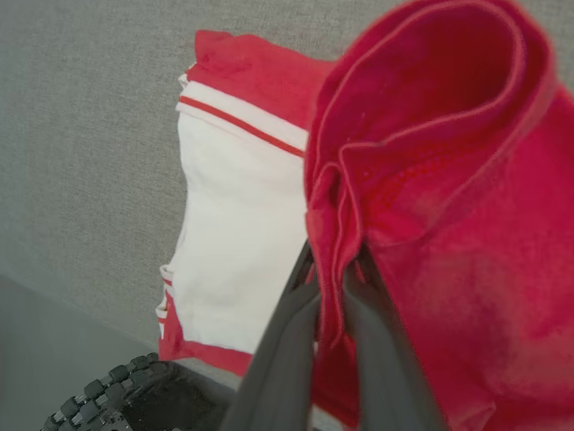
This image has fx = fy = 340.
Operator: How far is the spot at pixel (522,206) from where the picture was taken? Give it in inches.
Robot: Roughly 5.0 inches
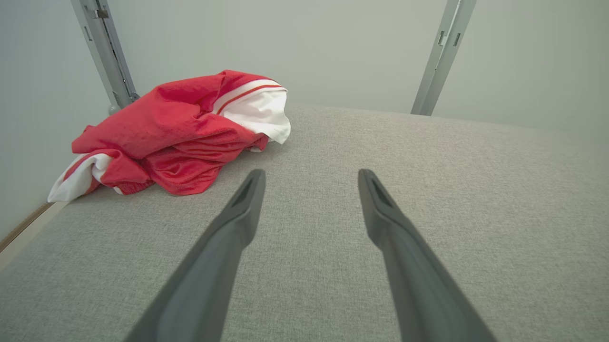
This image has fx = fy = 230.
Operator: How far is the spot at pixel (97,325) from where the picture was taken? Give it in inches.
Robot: Roughly 6.5 inches
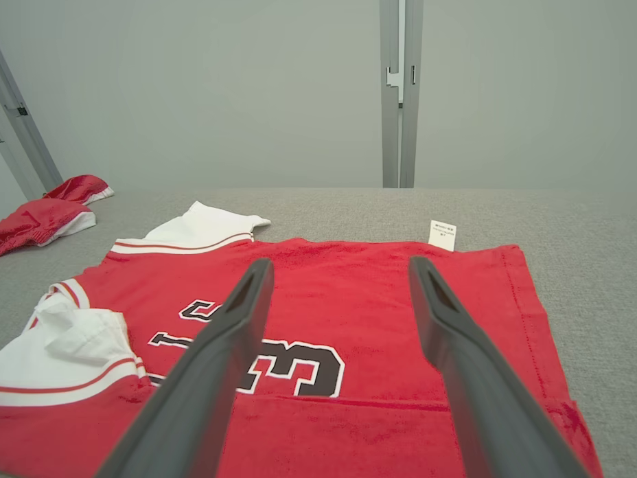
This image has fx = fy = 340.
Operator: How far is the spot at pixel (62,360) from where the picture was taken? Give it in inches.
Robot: Roughly 10.3 inches
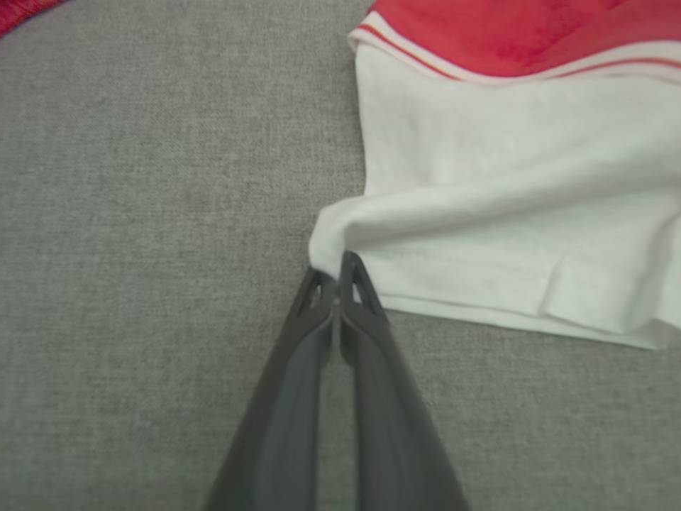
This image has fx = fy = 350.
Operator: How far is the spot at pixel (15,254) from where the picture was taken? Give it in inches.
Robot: Roughly 3.9 inches
